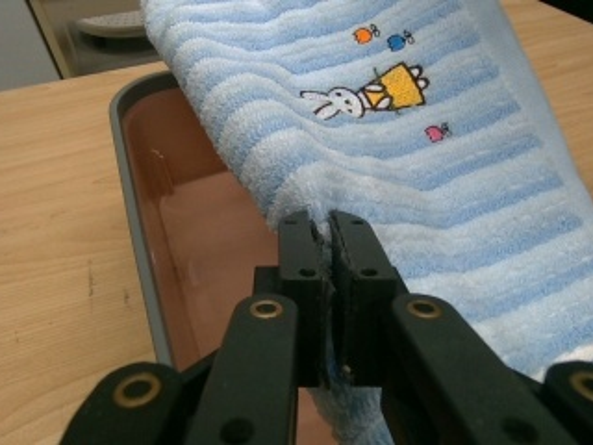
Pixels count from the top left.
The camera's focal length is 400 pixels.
Need depth of the small rabbit located at (x=330, y=104) from the camera. Roughly is fine. Tell me briefly. It's about 7 in away.
Need depth of point (x=34, y=366) from the camera. Roughly is fine. Tell me briefly. It's about 8 in away.
Need depth of point (x=549, y=91) from the camera. Roughly is fine. Tell me briefly. It's about 17 in away.
Need depth of point (x=41, y=95) from the camera. Roughly is fine. Tell me briefly. It's about 16 in away.
Need depth of point (x=121, y=225) from the camera. Roughly is fine. Tell me briefly. It's about 11 in away.
